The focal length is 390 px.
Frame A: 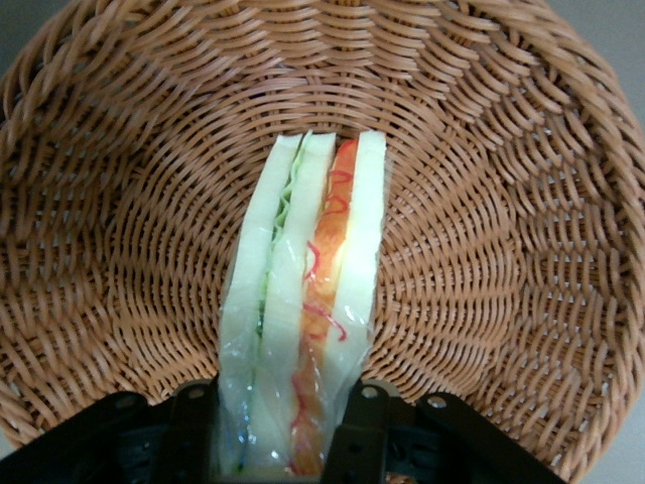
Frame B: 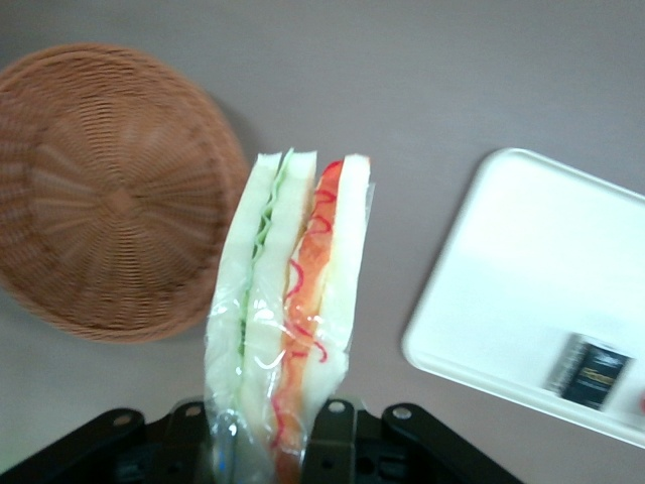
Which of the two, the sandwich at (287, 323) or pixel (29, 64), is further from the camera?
It's pixel (29, 64).
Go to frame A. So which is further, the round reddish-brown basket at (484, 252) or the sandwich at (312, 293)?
That's the round reddish-brown basket.
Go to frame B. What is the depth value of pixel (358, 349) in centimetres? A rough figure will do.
47 centimetres from the camera.
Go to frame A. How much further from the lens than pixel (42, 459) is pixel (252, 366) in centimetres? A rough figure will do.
About 3 centimetres further away.
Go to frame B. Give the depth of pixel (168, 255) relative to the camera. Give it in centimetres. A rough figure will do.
Close to 43 centimetres.
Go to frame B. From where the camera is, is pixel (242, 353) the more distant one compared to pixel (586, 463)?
nope
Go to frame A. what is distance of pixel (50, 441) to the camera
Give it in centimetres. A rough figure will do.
I'd say 10 centimetres.
